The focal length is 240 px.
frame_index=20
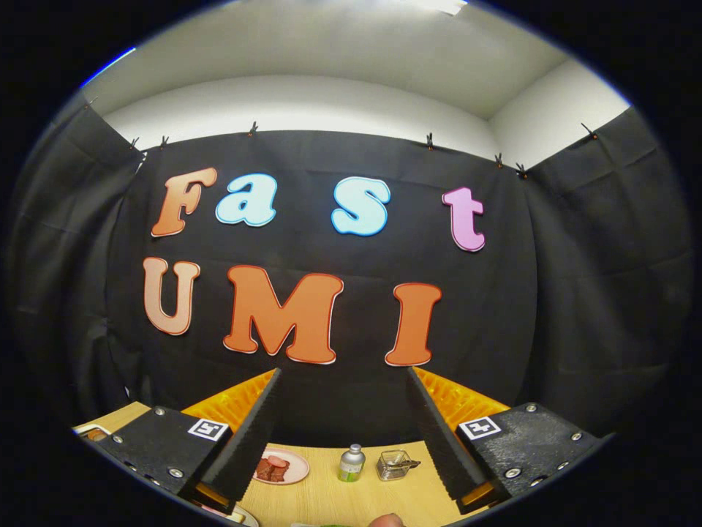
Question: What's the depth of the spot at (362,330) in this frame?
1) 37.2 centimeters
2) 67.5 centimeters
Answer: 2

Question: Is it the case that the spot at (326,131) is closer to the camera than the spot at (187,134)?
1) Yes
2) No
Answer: 1

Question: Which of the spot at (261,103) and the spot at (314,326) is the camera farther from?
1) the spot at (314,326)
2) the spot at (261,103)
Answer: 2

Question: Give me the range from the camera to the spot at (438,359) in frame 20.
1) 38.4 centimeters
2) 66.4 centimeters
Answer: 2

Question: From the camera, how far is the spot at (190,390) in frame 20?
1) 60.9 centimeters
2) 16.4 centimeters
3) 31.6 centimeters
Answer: 1

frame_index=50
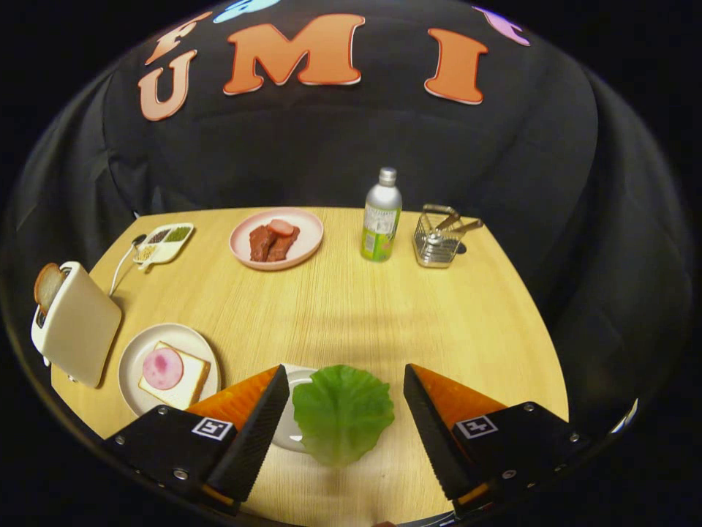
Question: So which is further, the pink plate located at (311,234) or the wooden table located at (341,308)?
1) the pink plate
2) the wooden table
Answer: 1

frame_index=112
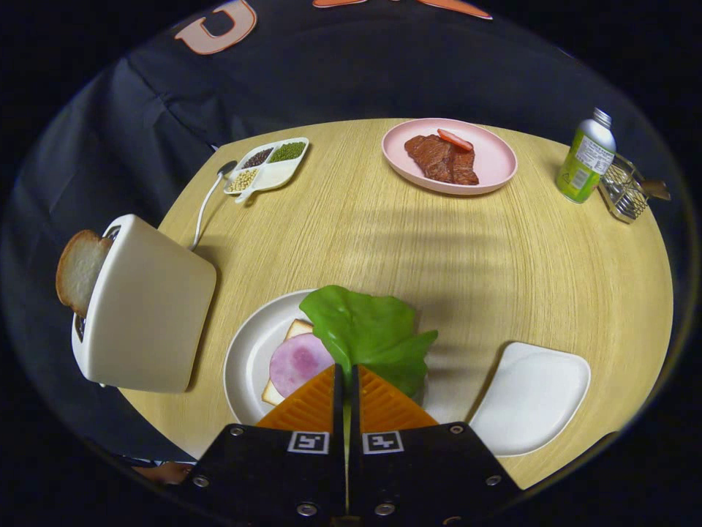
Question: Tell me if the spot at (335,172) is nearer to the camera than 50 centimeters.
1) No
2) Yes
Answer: 2

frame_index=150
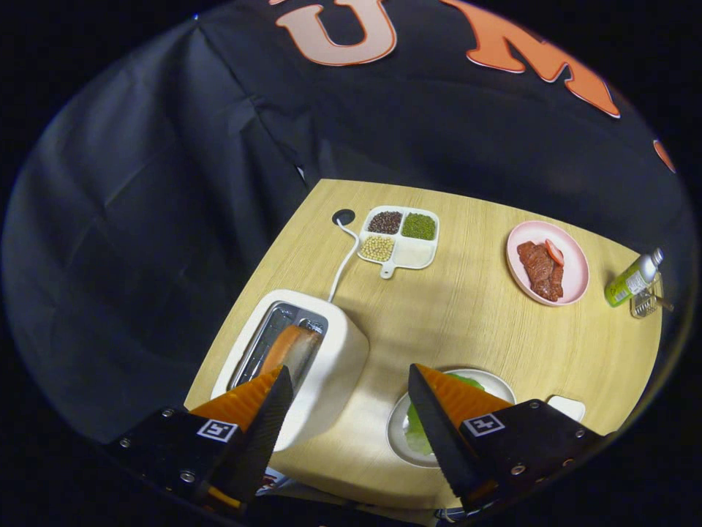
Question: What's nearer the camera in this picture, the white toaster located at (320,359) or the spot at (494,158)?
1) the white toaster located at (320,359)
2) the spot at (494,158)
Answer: 1

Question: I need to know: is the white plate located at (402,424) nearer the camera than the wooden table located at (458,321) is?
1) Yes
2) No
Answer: 1

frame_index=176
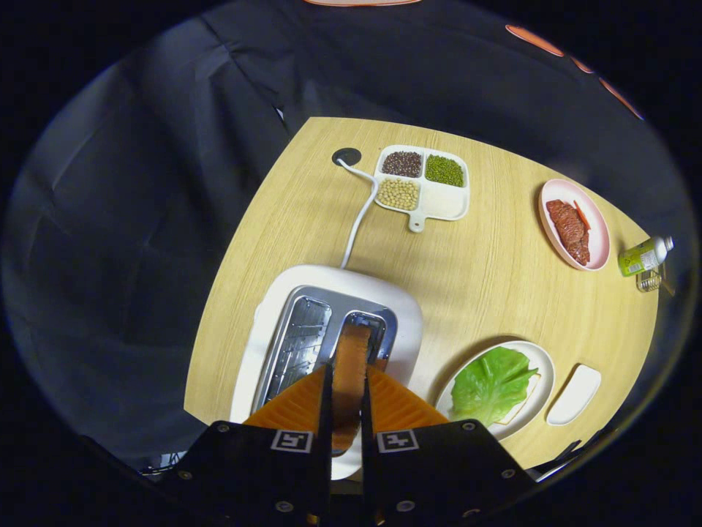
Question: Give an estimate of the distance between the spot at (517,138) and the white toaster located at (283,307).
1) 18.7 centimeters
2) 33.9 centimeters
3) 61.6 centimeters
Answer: 3

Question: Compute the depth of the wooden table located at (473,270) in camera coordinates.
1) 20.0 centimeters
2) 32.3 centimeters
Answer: 2

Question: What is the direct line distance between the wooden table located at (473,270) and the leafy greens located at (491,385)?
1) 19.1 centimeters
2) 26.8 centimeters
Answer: 1

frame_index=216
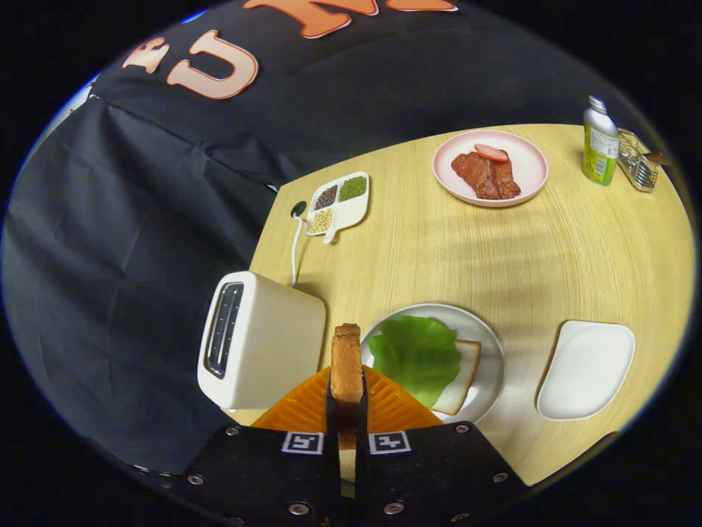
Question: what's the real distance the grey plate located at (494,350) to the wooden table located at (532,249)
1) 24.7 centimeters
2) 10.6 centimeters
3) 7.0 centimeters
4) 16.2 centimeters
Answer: 4

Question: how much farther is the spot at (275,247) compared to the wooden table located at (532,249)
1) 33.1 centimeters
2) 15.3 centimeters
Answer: 1

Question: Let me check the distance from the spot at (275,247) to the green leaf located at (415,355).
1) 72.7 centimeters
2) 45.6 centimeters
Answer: 2

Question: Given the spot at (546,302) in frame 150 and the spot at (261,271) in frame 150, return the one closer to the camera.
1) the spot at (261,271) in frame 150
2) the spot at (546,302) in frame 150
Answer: 2

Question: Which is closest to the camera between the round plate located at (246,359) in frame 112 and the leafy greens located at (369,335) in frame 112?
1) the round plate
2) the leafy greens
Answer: 2

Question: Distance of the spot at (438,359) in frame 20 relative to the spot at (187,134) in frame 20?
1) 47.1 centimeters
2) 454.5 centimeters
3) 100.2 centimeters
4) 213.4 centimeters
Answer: 4

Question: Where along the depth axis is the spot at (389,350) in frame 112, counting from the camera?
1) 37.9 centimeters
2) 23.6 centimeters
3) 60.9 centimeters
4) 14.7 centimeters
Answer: 4

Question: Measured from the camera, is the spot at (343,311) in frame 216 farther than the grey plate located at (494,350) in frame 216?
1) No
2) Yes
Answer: 2

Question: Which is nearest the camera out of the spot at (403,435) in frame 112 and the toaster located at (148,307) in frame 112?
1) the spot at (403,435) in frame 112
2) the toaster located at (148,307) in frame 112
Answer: 1

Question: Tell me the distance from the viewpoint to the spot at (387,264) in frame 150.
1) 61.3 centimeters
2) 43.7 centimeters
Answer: 2

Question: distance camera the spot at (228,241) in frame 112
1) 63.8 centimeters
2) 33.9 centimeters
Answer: 2

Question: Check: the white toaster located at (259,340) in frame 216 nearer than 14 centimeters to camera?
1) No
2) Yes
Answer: 1

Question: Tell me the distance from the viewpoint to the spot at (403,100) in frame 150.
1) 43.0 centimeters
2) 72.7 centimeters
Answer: 1

